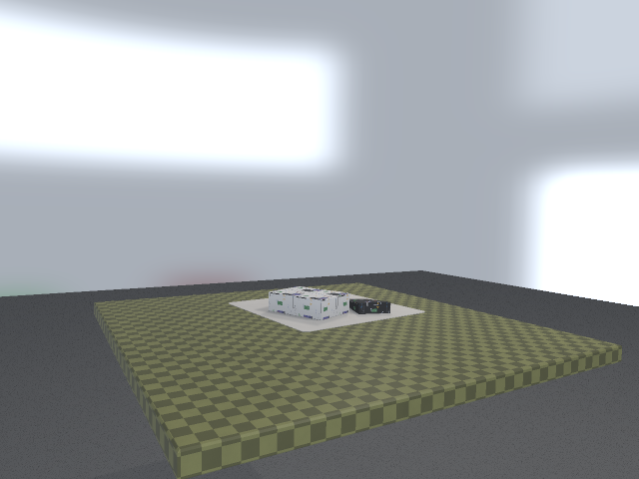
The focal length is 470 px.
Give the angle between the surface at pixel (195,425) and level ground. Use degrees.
Approx. 0 deg.
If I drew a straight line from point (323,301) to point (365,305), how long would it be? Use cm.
Approx. 10.9 centimeters.
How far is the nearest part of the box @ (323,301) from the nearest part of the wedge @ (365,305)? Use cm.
Approx. 1.4 centimeters.
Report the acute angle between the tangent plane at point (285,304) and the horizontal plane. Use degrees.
Approx. 90 deg.
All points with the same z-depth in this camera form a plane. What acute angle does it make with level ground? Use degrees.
Approx. 87 deg.
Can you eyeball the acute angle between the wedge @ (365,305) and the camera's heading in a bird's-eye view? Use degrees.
Approx. 14 deg.
